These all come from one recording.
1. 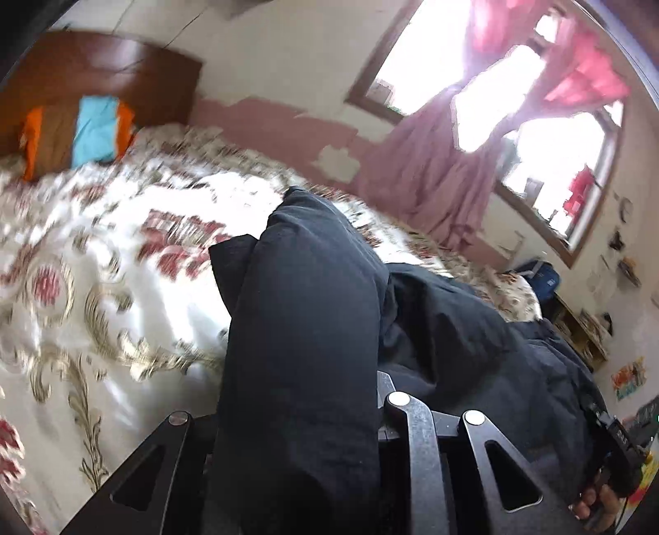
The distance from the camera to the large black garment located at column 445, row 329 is 18 cm.
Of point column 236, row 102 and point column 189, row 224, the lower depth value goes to point column 189, row 224.
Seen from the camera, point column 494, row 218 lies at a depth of 112 cm.
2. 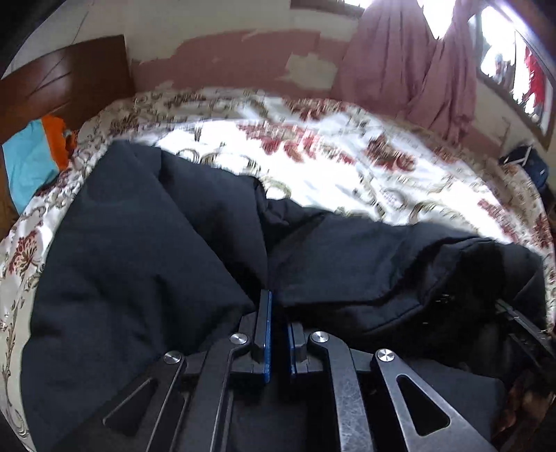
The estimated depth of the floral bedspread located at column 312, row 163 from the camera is 28 cm.
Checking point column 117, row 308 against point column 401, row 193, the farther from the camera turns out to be point column 401, row 193.
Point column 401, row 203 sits 30 cm from the camera.
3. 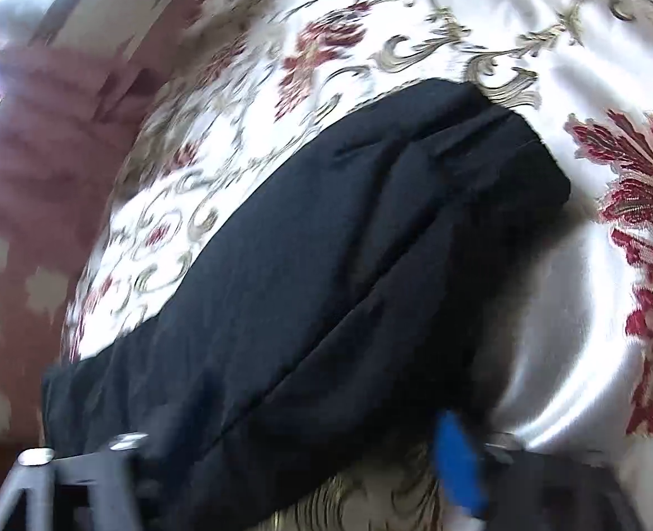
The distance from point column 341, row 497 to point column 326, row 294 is 9 cm.
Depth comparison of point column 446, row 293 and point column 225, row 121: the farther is point column 225, row 121.
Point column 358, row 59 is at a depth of 24 cm.
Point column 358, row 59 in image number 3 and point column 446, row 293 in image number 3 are 24 cm apart.
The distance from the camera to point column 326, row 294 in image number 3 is 8 cm.
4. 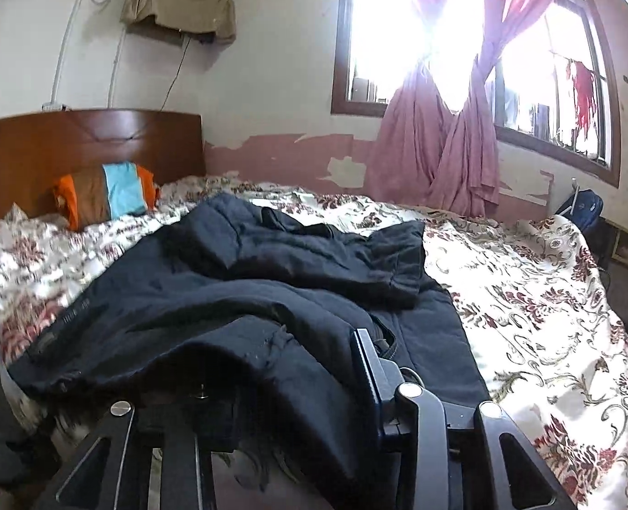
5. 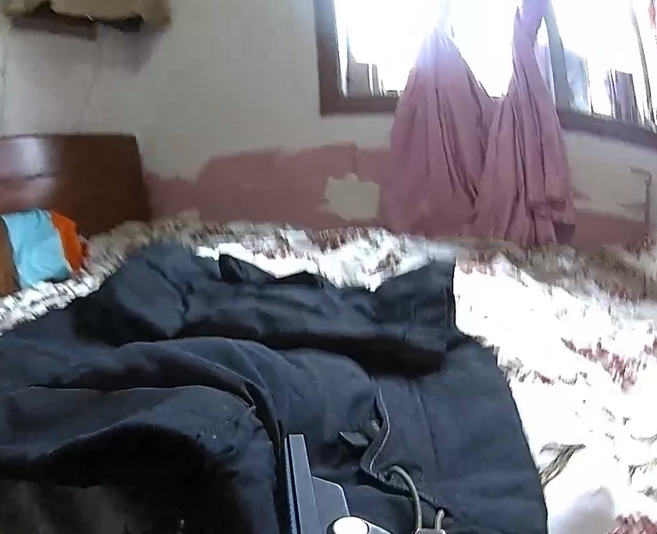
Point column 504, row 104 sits 125 cm from the camera.
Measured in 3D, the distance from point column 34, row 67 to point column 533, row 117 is 184 cm.
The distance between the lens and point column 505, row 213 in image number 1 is 110 cm.
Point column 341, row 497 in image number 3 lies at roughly 11 cm from the camera.
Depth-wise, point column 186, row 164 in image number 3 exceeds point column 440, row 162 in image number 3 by 39 cm.
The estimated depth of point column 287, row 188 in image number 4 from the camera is 132 cm.
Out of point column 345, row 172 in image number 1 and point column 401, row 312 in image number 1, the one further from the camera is point column 345, row 172 in image number 1.
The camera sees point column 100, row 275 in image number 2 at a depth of 8 cm.
